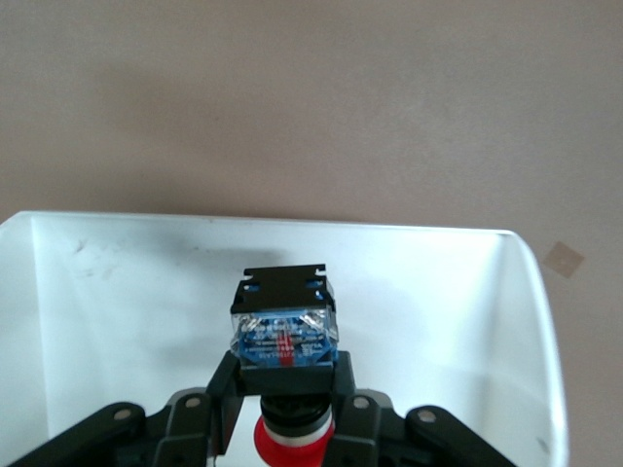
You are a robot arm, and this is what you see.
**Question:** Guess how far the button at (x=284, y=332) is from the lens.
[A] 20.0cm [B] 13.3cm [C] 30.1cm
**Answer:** [B] 13.3cm

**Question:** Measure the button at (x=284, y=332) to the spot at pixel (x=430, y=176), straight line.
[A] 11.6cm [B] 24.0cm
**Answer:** [B] 24.0cm

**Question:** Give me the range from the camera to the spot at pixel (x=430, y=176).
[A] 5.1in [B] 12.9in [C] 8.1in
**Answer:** [B] 12.9in

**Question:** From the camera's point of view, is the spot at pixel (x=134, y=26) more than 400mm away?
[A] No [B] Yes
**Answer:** [A] No

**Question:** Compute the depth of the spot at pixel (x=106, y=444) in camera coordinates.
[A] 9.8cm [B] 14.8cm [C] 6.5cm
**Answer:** [A] 9.8cm

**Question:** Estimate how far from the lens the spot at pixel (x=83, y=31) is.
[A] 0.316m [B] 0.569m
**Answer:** [A] 0.316m

